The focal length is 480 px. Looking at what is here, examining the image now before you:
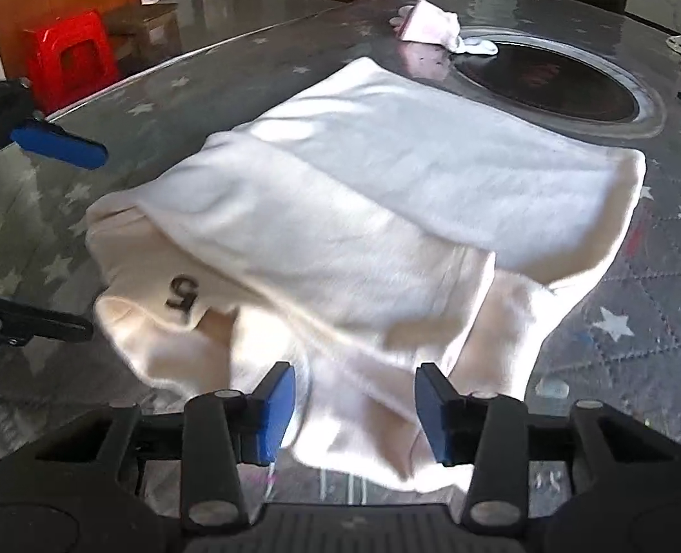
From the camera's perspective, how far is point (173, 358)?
204 millimetres

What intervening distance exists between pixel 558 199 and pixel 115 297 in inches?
10.63

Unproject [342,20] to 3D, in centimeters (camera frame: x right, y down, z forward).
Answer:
(0.1, -35.1, 59.3)

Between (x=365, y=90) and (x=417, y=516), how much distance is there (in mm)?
394

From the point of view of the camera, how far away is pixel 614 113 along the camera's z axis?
421 millimetres

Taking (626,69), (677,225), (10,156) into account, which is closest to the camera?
(677,225)

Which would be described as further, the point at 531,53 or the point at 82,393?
the point at 531,53

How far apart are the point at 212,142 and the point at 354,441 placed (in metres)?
0.220

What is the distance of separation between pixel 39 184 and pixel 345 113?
0.254 meters

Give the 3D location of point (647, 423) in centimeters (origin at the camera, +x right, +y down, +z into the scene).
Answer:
(14.4, 7.1, 18.5)

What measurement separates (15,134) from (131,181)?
0.112 m

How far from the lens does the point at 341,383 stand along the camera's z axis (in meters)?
0.196

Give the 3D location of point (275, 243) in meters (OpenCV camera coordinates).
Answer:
(-0.034, -0.017, 0.250)

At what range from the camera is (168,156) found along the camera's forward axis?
33.8 centimetres

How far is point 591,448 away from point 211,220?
229 mm

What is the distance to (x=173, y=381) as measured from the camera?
20.0 centimetres

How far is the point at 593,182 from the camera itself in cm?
30.7

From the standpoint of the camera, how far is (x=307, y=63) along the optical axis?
46.8 centimetres

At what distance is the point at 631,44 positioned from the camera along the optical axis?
624mm

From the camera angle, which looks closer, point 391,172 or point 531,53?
point 391,172

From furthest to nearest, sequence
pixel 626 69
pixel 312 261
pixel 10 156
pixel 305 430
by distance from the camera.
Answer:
1. pixel 626 69
2. pixel 10 156
3. pixel 312 261
4. pixel 305 430

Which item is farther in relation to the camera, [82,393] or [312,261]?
[312,261]

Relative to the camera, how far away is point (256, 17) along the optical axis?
2831 mm
